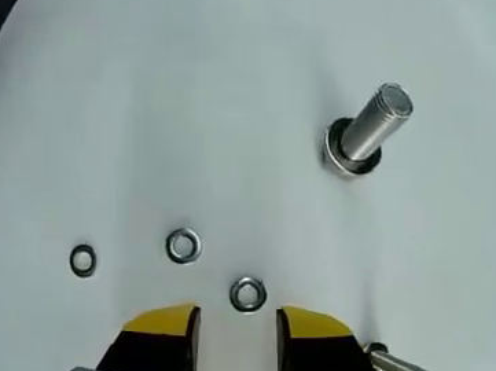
Before I do anything, I need to know how wide the silver small washer located at (182, 259) is.
1.9 centimeters
